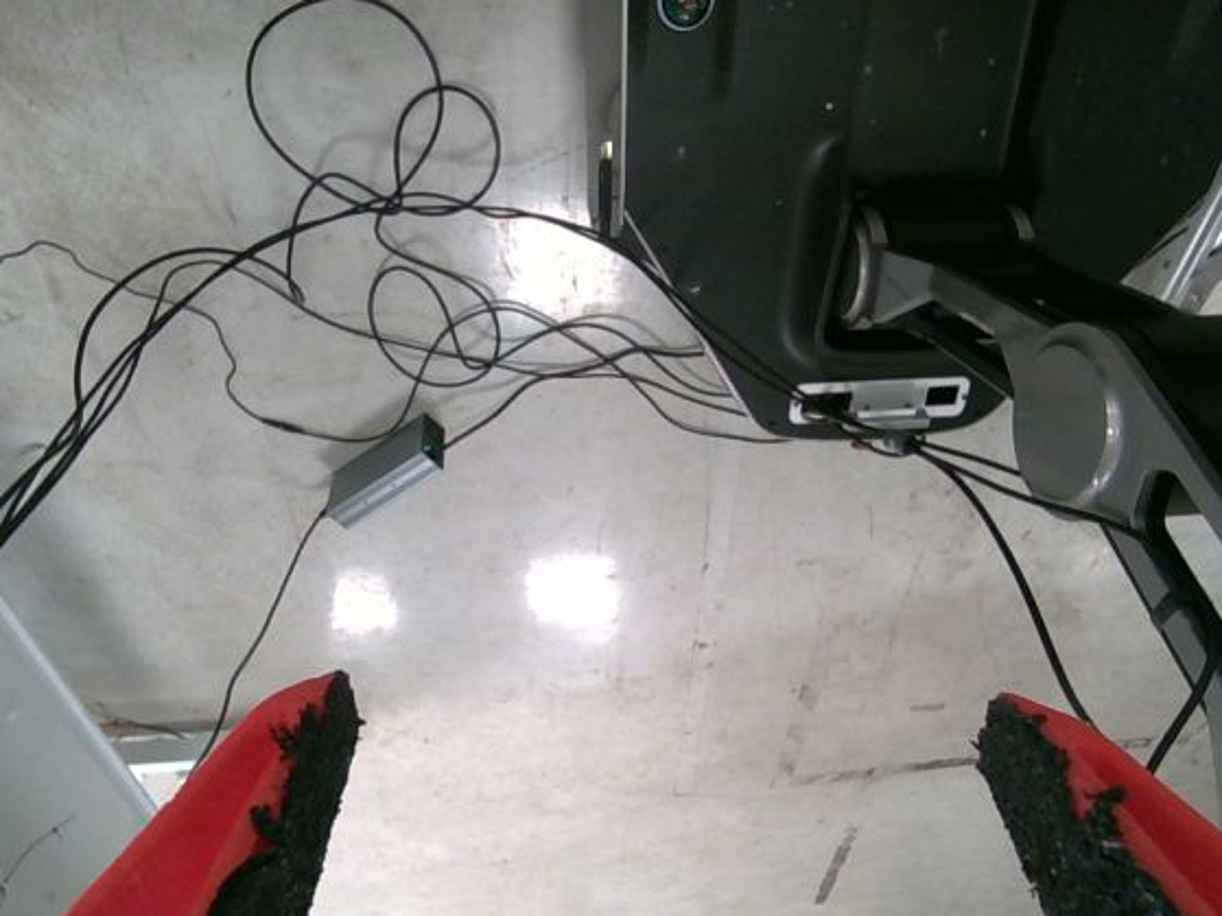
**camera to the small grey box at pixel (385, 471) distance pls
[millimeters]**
1323 mm

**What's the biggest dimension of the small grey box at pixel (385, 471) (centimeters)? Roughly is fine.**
23 cm

